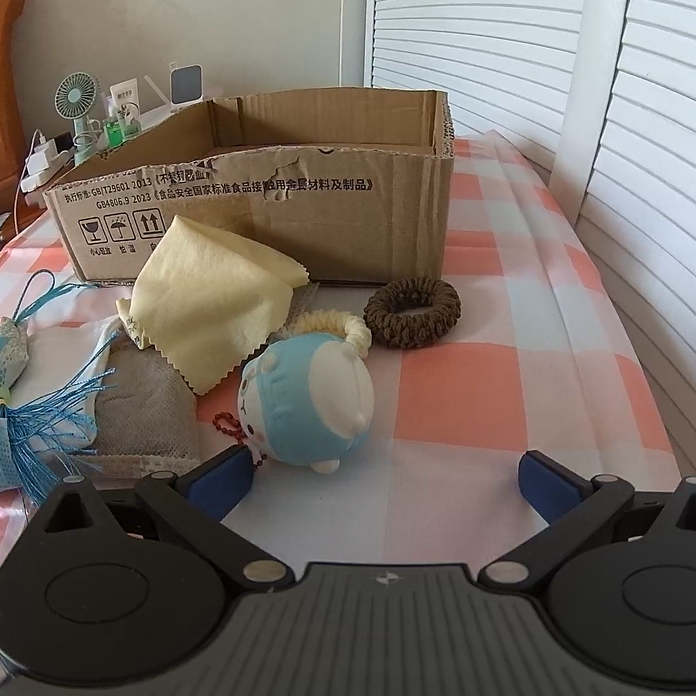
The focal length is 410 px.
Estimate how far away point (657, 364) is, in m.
0.30
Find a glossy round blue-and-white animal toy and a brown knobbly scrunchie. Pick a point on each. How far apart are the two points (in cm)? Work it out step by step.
Glossy round blue-and-white animal toy: at (307, 393), depth ≈ 11.6 cm
Brown knobbly scrunchie: at (421, 328), depth ≈ 18.8 cm
Gap in the image plane ≈ 4.5 cm
Depth gap = 18.8 − 11.6 = 7.2 cm
Straight-line distance = √(gap in the image plane² + depth gap²) = √(4.5² + 7.2²) = 8.5 cm
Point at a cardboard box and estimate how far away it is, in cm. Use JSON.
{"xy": [338, 179], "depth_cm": 17.8}
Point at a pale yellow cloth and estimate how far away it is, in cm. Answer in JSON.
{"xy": [212, 291], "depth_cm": 16.6}
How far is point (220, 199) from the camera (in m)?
0.19
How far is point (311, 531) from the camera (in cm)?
13.1
